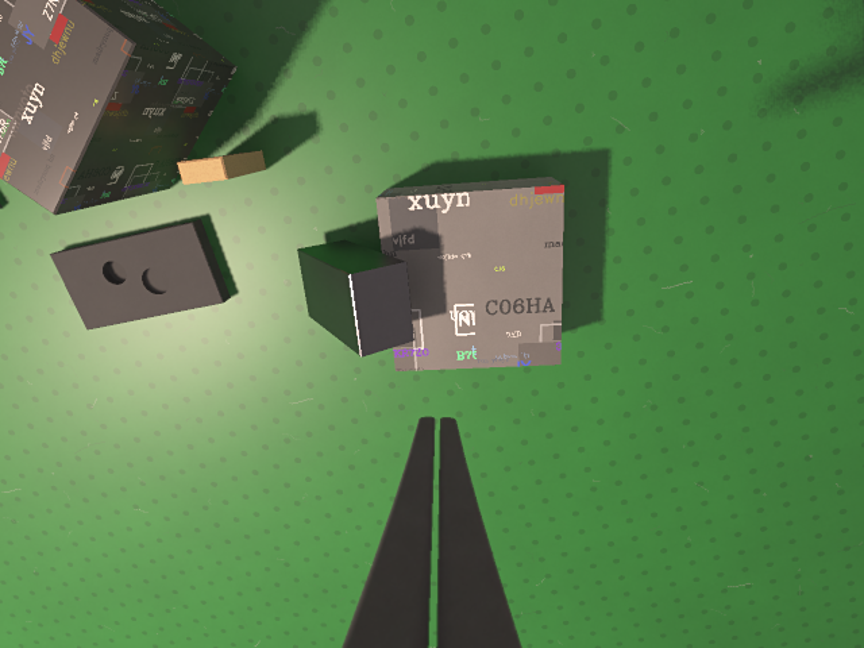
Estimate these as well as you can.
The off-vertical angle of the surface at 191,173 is 90°.
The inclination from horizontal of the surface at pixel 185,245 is 0°.
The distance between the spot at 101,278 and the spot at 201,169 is 120mm.
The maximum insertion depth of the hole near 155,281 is 3mm.
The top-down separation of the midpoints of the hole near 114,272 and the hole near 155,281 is 25mm.
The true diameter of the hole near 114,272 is 14mm.
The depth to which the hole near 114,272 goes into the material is 6mm.
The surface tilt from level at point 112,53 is 0°.
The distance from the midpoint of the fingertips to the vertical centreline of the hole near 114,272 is 200mm.
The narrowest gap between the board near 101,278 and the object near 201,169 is 32mm.
